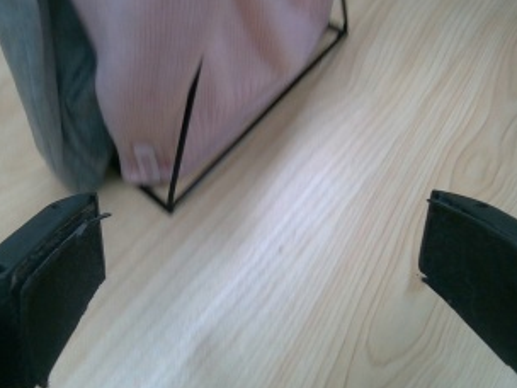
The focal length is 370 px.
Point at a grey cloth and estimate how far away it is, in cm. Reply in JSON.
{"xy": [46, 48], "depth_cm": 15.0}
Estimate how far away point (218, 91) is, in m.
0.202
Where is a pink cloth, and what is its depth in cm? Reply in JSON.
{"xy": [244, 26], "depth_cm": 19.1}
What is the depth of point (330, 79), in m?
0.258
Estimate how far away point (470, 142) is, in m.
0.226
